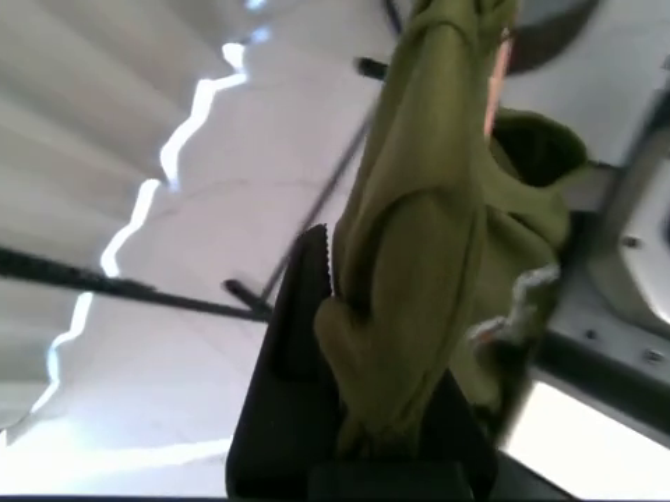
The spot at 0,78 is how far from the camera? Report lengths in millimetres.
974 mm

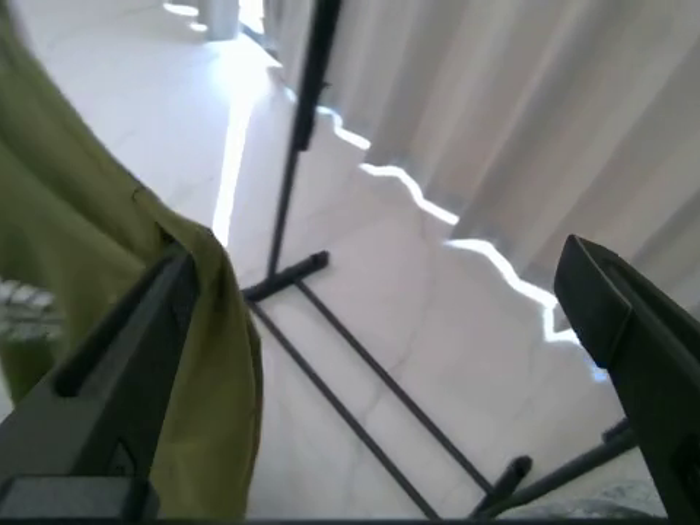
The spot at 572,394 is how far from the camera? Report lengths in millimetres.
1241 mm

